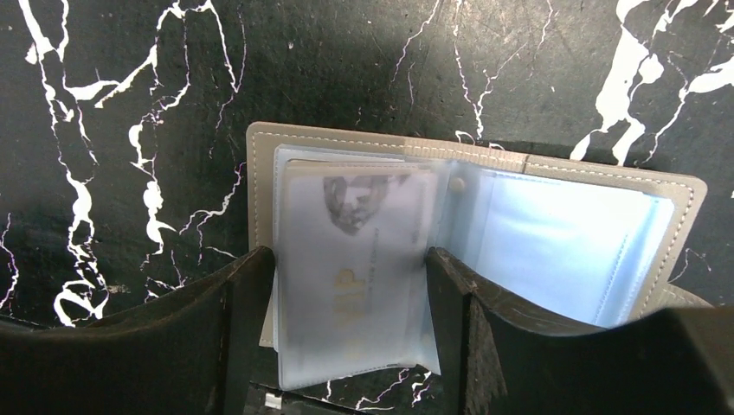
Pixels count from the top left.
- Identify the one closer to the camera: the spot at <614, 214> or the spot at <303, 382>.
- Looks like the spot at <614, 214>.
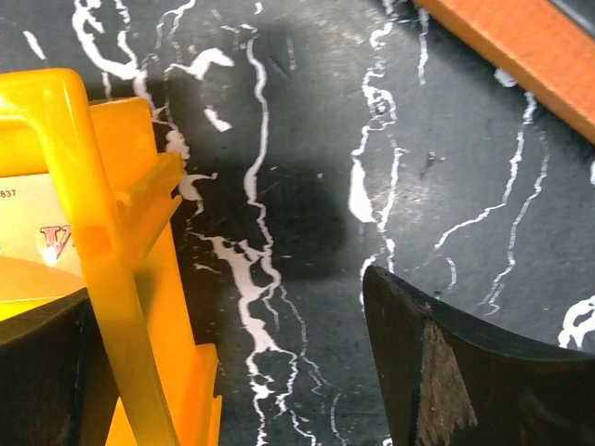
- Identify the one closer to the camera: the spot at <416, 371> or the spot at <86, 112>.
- Looks like the spot at <86, 112>.
